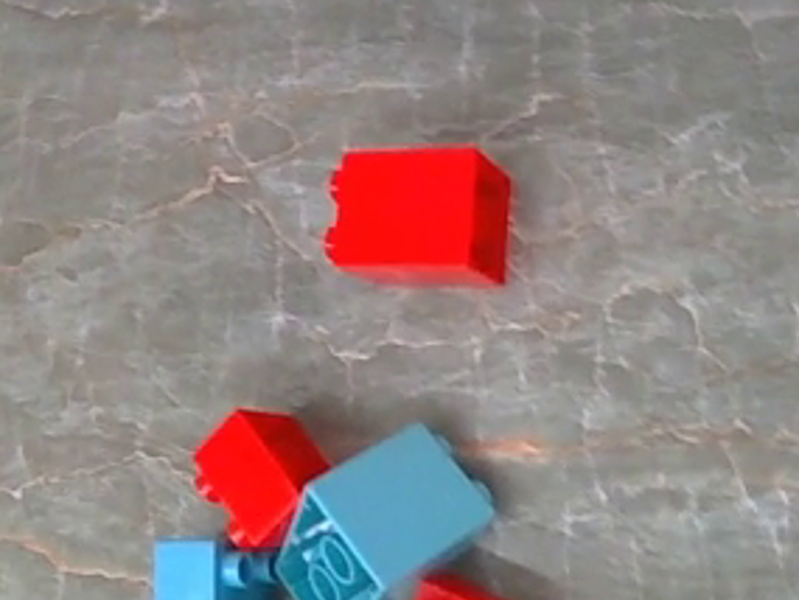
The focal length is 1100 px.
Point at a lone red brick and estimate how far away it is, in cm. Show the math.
Position in the image: (419, 220)
Endpoints: (333, 208), (512, 216)
Size in pixels = sqrt((512 - 333)**2 + (216 - 208)**2) = 179 px
Actual size ~ 4.9 cm
Depth = focal length * actual size / size in pixels = 1100 * 4.9 / 179 = 30.1 cm
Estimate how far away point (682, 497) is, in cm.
27.1
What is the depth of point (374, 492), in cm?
27.3
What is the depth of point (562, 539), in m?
0.281
